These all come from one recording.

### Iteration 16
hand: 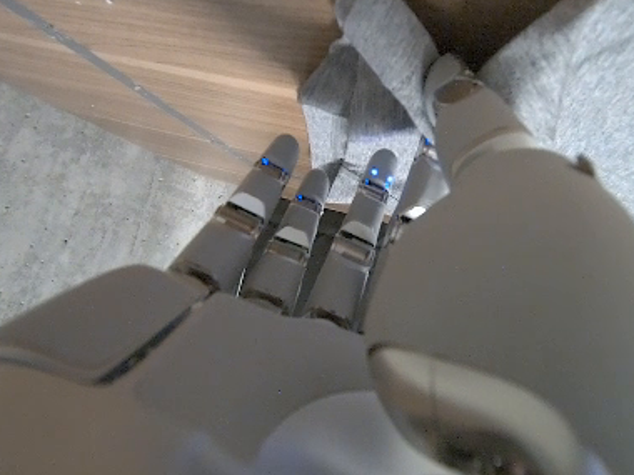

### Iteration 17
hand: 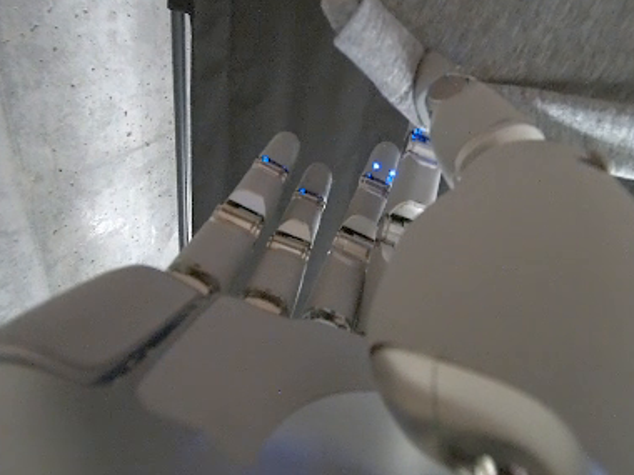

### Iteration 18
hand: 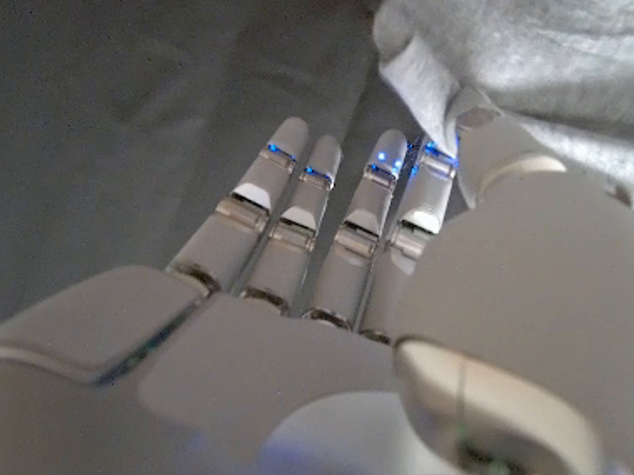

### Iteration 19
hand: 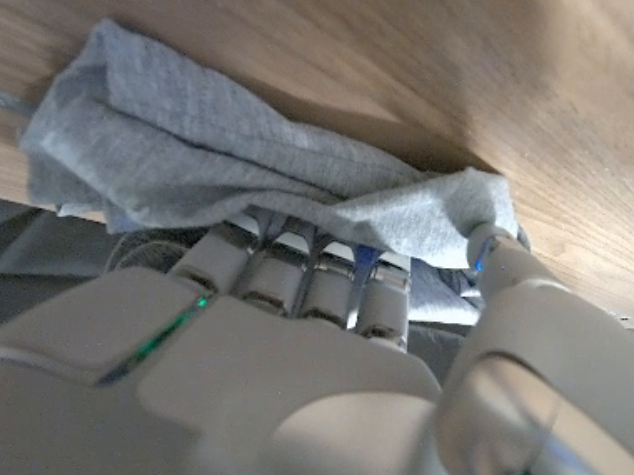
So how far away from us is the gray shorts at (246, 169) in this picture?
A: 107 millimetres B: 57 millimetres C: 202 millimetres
A: 107 millimetres

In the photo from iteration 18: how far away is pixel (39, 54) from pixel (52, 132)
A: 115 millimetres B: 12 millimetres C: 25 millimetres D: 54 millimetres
D: 54 millimetres

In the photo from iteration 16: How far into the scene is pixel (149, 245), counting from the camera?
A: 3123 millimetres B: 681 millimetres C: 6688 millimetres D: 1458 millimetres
B: 681 millimetres

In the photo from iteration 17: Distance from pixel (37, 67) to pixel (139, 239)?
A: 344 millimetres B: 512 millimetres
A: 344 millimetres

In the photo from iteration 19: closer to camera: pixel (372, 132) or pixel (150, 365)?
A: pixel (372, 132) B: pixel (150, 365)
B: pixel (150, 365)

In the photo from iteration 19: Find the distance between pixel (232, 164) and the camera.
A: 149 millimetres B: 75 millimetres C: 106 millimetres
C: 106 millimetres

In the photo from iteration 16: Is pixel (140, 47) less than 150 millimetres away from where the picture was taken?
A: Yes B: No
B: No

